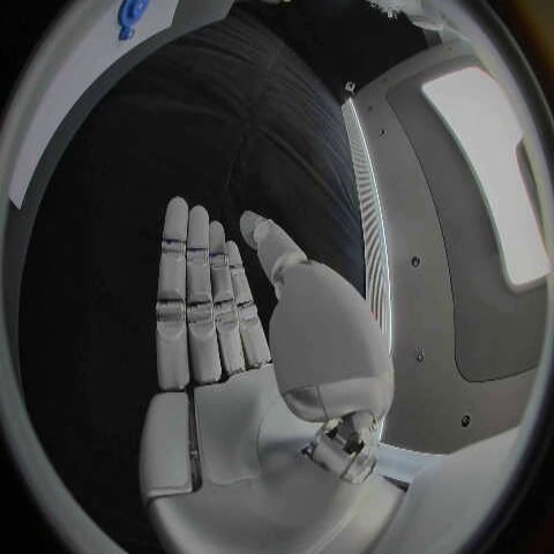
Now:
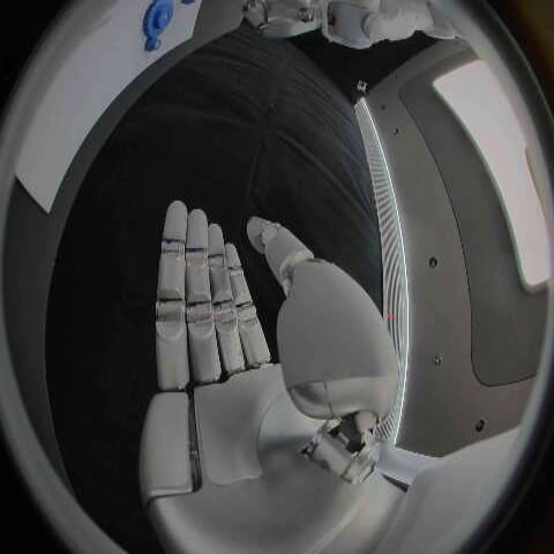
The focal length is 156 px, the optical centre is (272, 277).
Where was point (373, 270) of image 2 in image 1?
[356, 269]
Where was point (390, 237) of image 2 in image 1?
[373, 236]
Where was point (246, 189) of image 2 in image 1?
[226, 184]
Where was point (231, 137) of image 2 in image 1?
[213, 131]
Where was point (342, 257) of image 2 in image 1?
[324, 256]
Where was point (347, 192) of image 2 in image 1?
[331, 190]
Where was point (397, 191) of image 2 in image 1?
[381, 191]
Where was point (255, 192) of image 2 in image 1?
[236, 187]
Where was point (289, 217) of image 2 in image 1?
[271, 214]
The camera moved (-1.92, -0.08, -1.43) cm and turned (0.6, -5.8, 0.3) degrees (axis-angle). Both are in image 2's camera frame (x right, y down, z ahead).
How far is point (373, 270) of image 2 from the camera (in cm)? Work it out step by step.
In image 1: (356, 269)
Lens distortion: too large to triangulate
Depth by eye ≈ 99.2 cm
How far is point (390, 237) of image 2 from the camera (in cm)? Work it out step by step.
In image 1: (373, 236)
Lens distortion: too large to triangulate
Depth by eye ≈ 107.5 cm
